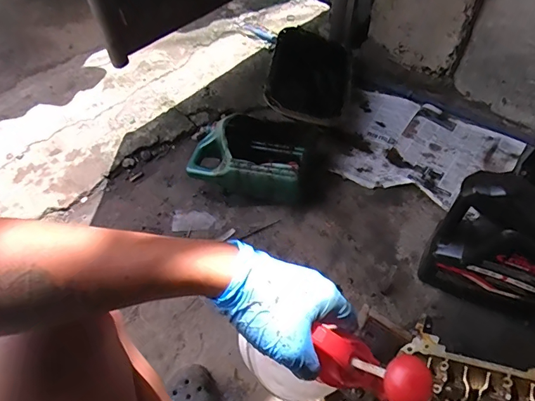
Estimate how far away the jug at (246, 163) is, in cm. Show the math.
Opposite edges: (196, 146), (305, 168)
Actual span ~ 26.3 cm
Span in the image = sqrt((305 - 196)**2 + (168 - 146)**2) = 111 px
Focal length ~ 420 px
Distance = focal length * actual span / span in the image = 420 * 26.3 / 111 = 99.5 cm
